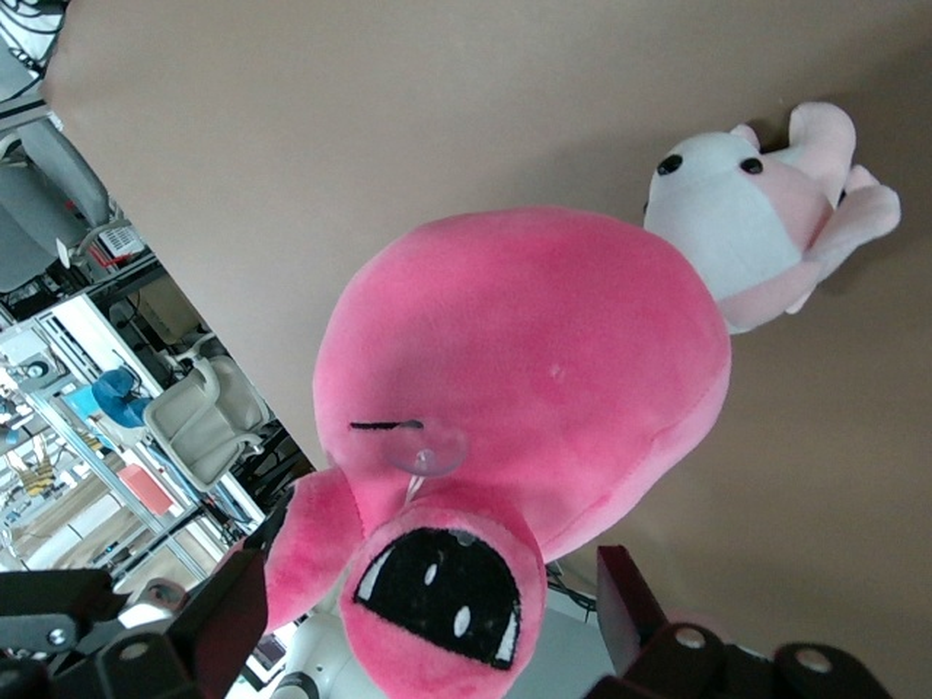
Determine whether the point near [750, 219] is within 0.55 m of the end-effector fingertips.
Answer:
Yes.
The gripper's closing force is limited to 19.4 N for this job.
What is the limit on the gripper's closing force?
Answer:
The closing force is limited to 19.4 N.
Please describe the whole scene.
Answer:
A large pink plush toy with an open mouth fills the middle of the view, with a smaller white and pale pink plush toy beside it against a plain brownish surface. Dark gripper parts show along the bottom edge. On the left is a cluttered room with chairs, metal framing and assorted equipment, seen at a tilt.
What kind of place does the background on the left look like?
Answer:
It looks like a cluttered lab or workshop.
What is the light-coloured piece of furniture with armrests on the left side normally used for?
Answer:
Sitting on
